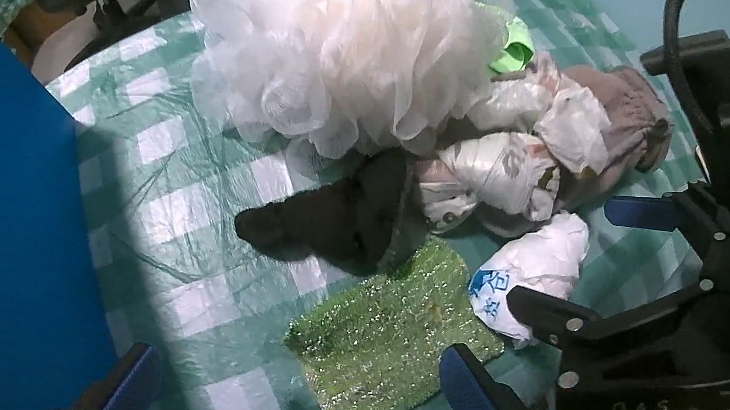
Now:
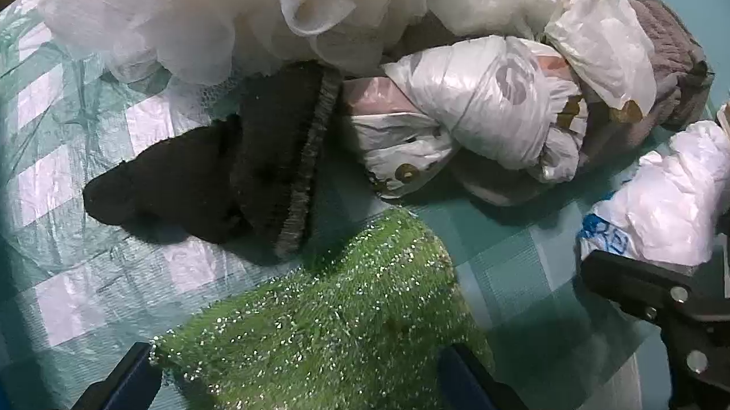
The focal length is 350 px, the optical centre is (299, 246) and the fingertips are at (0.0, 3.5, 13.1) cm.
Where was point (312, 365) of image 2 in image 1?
[389, 334]
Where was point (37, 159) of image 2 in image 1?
[169, 191]
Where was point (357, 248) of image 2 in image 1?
[413, 262]
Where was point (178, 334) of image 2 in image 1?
[307, 318]
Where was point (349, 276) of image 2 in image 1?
[408, 279]
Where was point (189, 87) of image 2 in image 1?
[302, 152]
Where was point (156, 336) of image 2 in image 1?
[291, 321]
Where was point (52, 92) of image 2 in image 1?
[175, 139]
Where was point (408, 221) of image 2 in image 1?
[442, 246]
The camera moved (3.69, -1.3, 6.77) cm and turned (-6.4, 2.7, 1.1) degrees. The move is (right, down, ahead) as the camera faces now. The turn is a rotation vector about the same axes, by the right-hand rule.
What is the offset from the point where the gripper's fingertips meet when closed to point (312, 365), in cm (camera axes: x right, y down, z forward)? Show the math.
In image 1: (389, 334)
Lens distortion: small
Corrected for the turn = (389, 334) rotated by (6.4, -2.7, -1.1) degrees = (371, 291)
Parallax in y = 291 - 365 = -74 px
Pixels from centre = 291 - 246 = 45 px
Depth = (focal length × move down - pixels from centre × move ahead) / parallax = (350 × (-1.3) - 45 × 6.77) / (-74) = (-455 - 304.65) / (-74) = -759.65 / (-74) = 10.3 cm
Right of the camera ≈ 0.4 cm
Down from the camera ≈ 3.7 cm
From the fingertips = (right, down, depth) - fingertips = (0.4, 3.7, 10.3) - (0.0, 3.5, 13.1) = (0.4, 0.2, -2.8) cm
Between the fingers? maybe
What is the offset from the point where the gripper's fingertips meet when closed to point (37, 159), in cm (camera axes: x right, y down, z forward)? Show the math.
In image 1: (169, 191)
Lens distortion: too large to triangulate
Depth ≈ 13.5 cm
Right of the camera ≈ -13.1 cm
Down from the camera ≈ -4.4 cm
From the fingertips = (right, down, depth) - fingertips = (-13.1, -4.4, 13.5) - (0.0, 3.5, 13.1) = (-13.1, -7.9, 0.4) cm
Between the fingers? no
